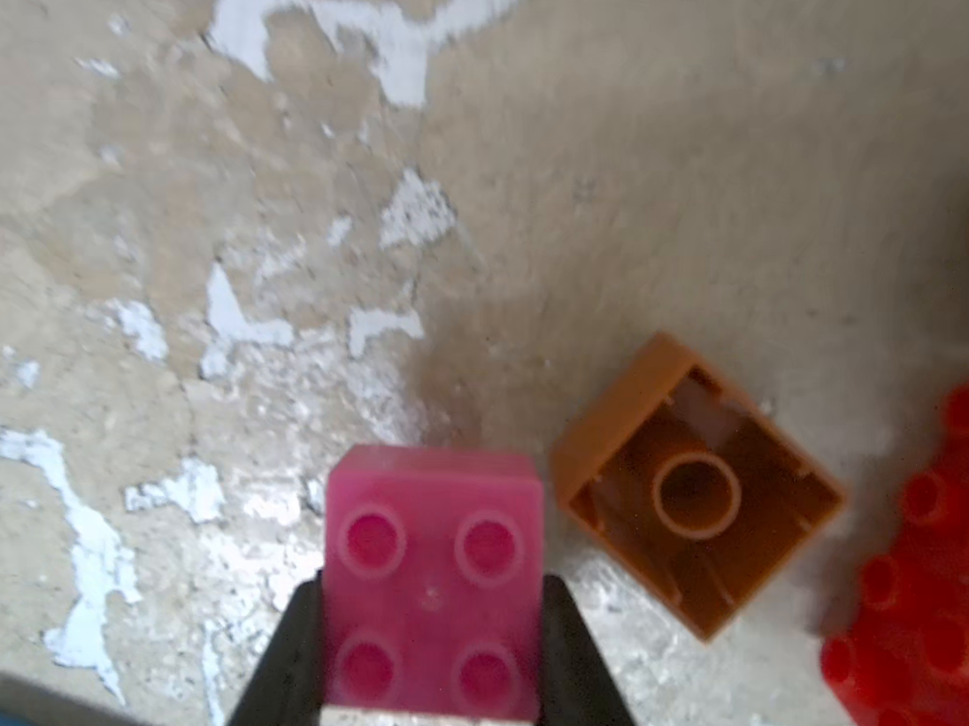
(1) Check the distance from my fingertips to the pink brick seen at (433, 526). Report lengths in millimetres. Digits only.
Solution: 21
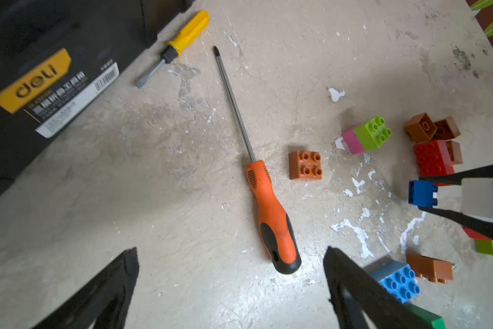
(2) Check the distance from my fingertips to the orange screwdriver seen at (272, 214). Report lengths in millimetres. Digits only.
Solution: 114
